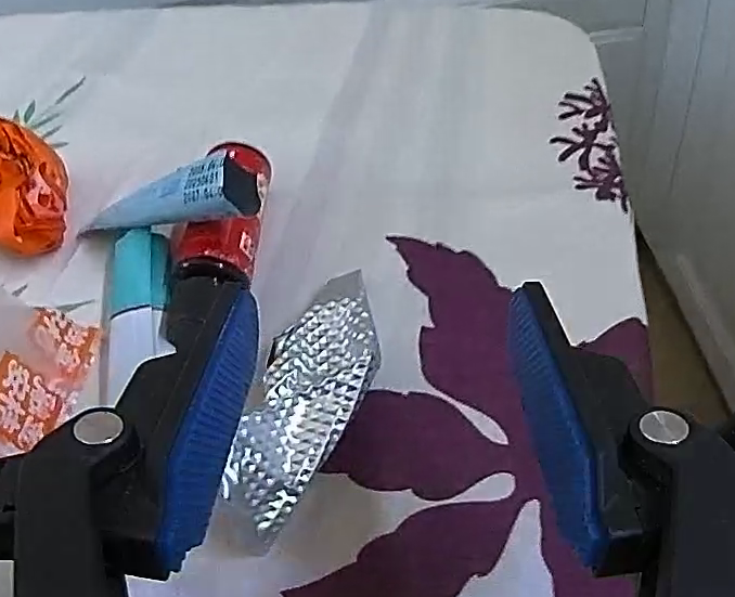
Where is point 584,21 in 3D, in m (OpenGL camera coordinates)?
(0.233, 0.287, -0.638)

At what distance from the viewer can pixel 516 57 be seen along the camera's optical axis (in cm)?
27.4

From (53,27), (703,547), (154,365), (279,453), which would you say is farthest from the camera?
(53,27)

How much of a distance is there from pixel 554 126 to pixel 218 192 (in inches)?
5.42

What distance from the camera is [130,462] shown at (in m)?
0.083

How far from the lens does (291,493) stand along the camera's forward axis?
149mm

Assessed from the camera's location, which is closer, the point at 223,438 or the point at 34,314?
the point at 223,438

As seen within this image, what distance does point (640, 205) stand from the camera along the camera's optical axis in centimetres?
85.7

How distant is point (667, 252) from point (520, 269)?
27.62 inches

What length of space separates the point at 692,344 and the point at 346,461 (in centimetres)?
75.7

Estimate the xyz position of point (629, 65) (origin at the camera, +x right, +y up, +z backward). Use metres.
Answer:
(0.301, 0.255, -0.688)

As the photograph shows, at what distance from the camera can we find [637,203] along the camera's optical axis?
861 mm

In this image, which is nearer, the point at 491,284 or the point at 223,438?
the point at 223,438

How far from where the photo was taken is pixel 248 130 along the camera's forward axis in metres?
0.256

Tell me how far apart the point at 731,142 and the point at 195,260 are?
0.598 m

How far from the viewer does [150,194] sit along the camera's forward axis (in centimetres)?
19.3

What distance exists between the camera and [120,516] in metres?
0.076
